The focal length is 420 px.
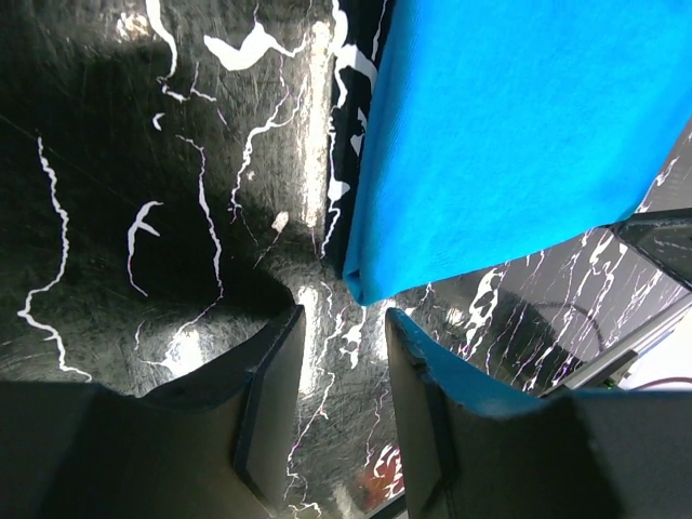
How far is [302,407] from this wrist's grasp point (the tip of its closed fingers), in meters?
0.059

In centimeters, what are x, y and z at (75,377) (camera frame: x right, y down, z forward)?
(-7.4, 3.1, 11.4)

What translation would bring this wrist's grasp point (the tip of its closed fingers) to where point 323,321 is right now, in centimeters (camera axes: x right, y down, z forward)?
(-0.7, 0.3, 1.4)

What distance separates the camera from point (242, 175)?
0.369ft

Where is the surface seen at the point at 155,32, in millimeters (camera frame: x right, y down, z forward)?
(-39, -47, 85)

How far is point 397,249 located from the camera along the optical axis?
14.6 cm

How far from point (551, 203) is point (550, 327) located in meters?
0.173

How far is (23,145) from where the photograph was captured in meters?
0.082

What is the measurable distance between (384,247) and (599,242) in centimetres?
22.4

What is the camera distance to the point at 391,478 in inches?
11.65

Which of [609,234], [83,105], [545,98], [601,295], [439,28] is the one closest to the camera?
[83,105]

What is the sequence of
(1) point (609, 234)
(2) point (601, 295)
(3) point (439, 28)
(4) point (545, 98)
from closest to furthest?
(3) point (439, 28) < (4) point (545, 98) < (1) point (609, 234) < (2) point (601, 295)

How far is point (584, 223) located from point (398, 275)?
0.128 m

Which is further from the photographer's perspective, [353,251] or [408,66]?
[353,251]

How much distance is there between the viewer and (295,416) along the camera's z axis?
0.610ft

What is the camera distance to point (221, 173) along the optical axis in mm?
109

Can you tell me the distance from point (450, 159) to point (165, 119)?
0.279ft

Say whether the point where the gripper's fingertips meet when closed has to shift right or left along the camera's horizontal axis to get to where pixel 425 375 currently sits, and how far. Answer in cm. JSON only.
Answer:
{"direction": "right", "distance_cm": 1.8}

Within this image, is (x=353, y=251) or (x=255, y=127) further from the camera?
(x=353, y=251)

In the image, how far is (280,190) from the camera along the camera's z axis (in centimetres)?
12.2

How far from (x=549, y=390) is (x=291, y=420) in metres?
0.385

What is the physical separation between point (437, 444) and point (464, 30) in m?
0.102

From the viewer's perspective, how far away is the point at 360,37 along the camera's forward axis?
111mm

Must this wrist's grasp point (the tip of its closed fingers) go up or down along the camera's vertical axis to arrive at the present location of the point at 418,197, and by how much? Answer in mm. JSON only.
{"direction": "up", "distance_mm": 41}

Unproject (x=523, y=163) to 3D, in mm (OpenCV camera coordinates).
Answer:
(67, -38, 159)

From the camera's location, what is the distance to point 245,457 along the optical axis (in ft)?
0.239
